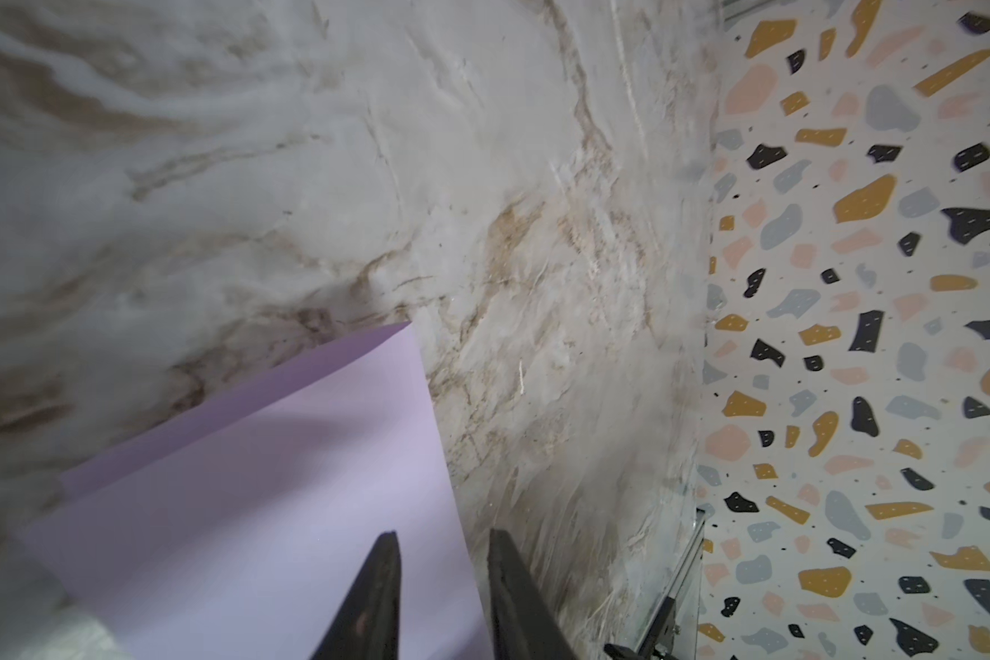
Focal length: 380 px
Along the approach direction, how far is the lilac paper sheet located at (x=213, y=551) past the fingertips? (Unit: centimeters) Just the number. 0.6
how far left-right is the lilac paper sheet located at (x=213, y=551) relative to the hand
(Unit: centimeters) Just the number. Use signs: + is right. -6.1
